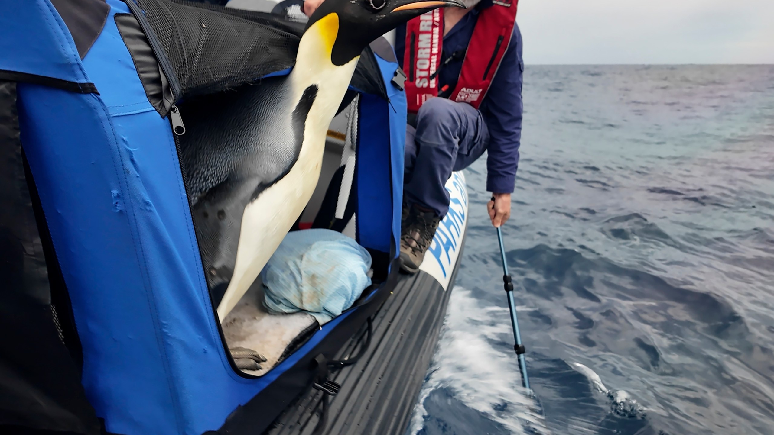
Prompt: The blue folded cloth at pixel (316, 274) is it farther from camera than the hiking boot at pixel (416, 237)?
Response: No

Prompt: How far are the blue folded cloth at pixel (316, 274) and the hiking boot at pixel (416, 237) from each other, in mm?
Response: 565

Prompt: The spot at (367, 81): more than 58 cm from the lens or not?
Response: Yes

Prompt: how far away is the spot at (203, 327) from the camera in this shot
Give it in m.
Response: 0.776

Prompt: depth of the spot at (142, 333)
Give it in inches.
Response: 29.2

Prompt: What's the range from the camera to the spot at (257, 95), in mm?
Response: 979

